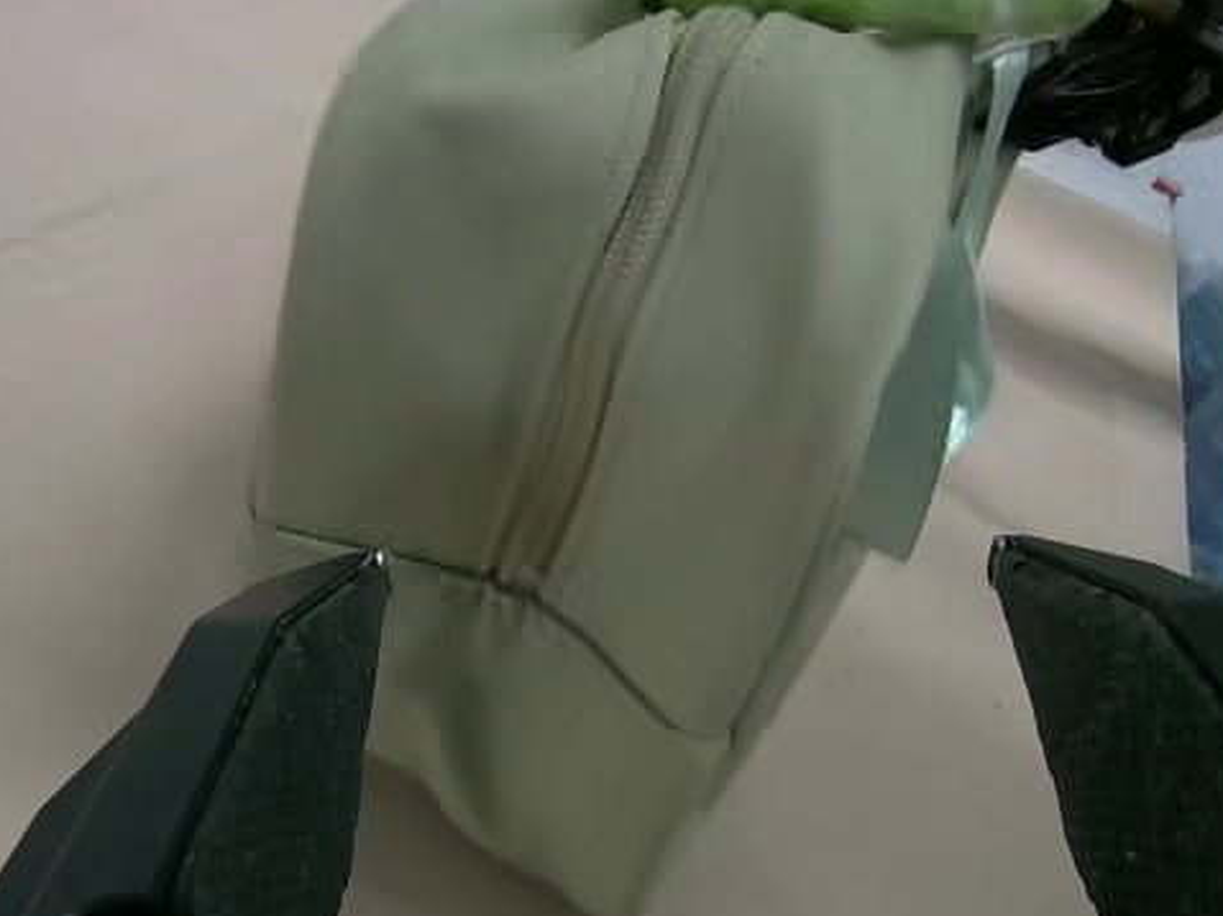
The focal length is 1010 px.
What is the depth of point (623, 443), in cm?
13.6
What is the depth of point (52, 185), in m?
0.331
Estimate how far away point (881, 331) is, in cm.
12.7
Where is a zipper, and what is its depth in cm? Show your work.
Pixel: (710, 44)
Edge pixels: (512, 586), (722, 9)
Size in pixels = sqrt((722 - 512)^2 + (586 - 9)^2) = 614 px
Actual size ≈ 8.5 cm
Distance from the camera = focal length * actual size / size in pixels = 1010 * 8.5 / 614 = 14.0 cm
